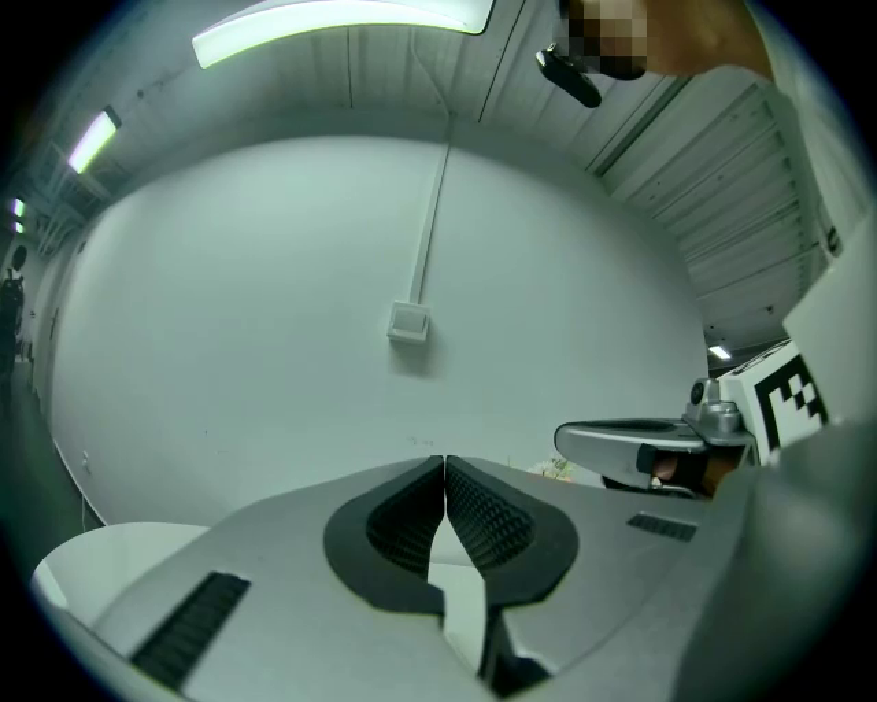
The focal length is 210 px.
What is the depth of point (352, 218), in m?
0.51
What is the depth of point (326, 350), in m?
0.44
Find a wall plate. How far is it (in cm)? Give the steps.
Location: (407, 322)
Edges: (405, 342), (411, 303)
Size in the image = √((411 − 405)² + (342 − 303)²) = 39 px
True size ≈ 9.0 cm
Distance = focal length × true size ÷ size in the image = 210 × 9.0 ÷ 39 = 48.5 cm
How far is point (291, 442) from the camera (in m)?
0.39
